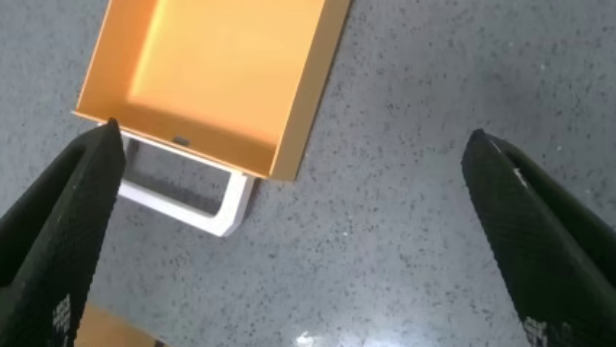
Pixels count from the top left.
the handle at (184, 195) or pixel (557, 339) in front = pixel (557, 339)
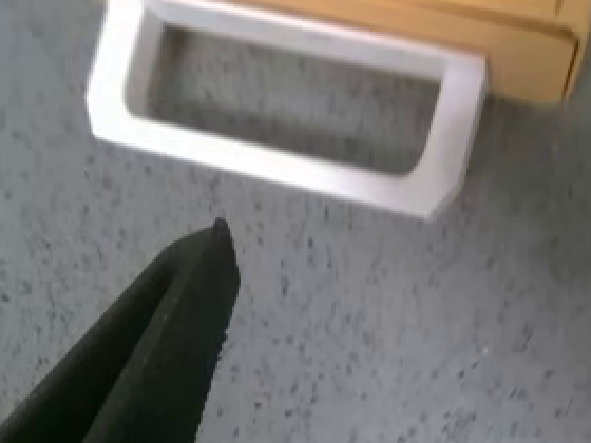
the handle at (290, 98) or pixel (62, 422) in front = pixel (62, 422)
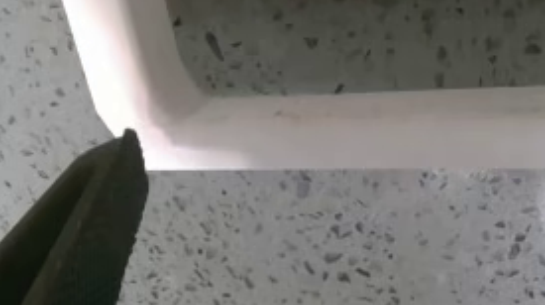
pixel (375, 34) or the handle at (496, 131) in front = handle at (496, 131)
